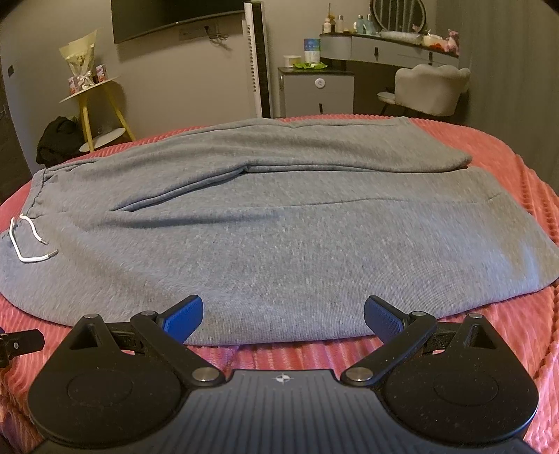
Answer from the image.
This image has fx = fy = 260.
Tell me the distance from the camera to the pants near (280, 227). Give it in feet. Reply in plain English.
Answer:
0.9 ft, roughly.
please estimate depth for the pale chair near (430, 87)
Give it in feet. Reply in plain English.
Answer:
About 3.7 ft from the camera.
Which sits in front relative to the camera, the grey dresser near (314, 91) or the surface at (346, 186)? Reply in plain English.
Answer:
It looks like the surface at (346, 186) is nearer.
